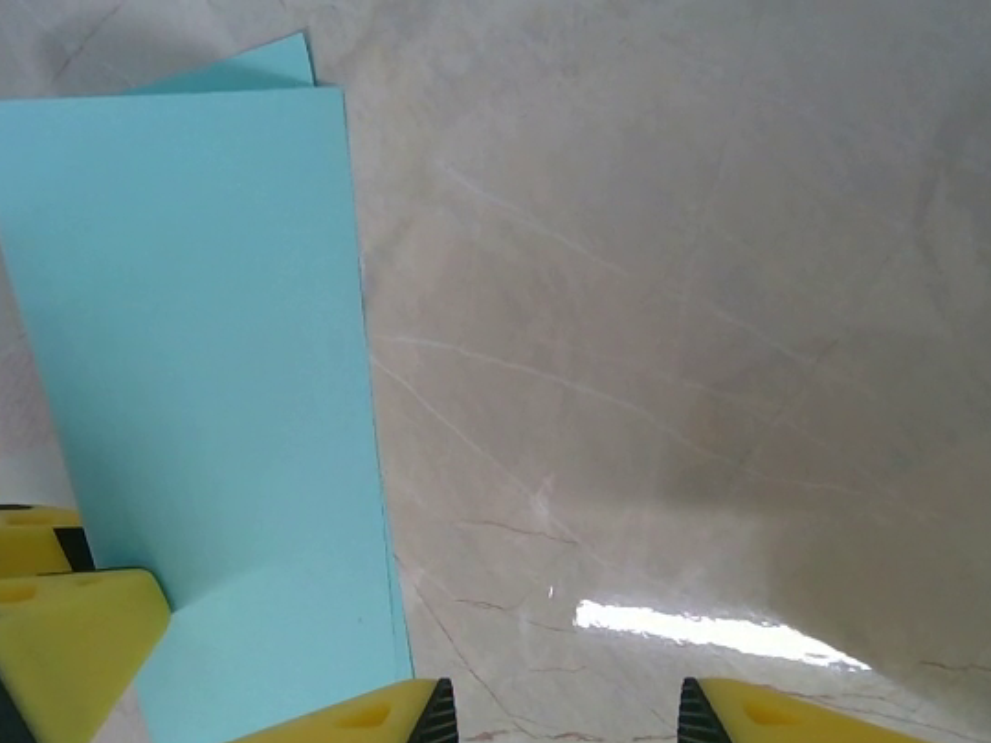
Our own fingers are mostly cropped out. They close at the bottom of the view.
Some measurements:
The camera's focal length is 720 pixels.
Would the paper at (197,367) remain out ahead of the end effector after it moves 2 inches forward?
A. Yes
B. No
A. Yes
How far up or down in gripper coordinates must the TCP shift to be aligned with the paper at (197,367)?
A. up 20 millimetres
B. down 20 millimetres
A. up 20 millimetres
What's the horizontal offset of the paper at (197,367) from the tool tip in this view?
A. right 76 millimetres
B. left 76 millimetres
B. left 76 millimetres
